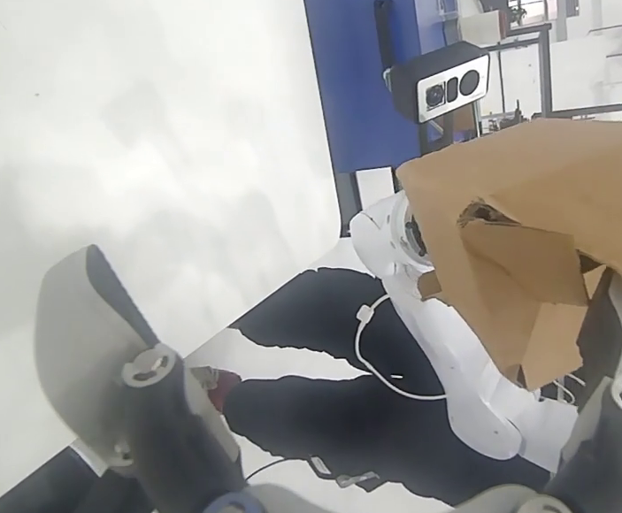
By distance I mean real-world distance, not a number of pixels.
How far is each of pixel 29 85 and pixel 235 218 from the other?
0.729ft

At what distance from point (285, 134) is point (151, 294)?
11.66 inches

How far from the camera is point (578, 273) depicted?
0.373 ft

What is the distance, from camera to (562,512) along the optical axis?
0.183 ft

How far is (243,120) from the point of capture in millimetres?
508

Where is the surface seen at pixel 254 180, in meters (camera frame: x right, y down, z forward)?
(-0.066, -0.090, 0.520)

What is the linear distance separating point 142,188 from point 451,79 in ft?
0.870

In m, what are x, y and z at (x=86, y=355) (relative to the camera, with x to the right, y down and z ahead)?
(-0.044, 0.020, 0.092)

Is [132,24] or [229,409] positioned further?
[229,409]

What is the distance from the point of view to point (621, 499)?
0.191 ft

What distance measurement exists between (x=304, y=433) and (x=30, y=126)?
78.3 cm

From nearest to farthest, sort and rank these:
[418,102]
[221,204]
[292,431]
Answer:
[418,102], [221,204], [292,431]

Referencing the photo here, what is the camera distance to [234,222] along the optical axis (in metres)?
0.485

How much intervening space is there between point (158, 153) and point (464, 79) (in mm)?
268

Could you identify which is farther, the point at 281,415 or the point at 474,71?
the point at 281,415

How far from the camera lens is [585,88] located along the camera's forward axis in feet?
19.318

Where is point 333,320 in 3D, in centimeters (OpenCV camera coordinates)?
(5.3, 15.0, 100.9)

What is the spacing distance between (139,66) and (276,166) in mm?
210

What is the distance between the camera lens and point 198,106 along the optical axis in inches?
17.48

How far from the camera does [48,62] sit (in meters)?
0.316

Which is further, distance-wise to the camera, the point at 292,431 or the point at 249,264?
the point at 292,431

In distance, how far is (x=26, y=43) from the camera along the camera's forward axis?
0.303m

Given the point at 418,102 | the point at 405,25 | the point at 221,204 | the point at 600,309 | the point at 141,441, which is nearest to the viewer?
the point at 141,441
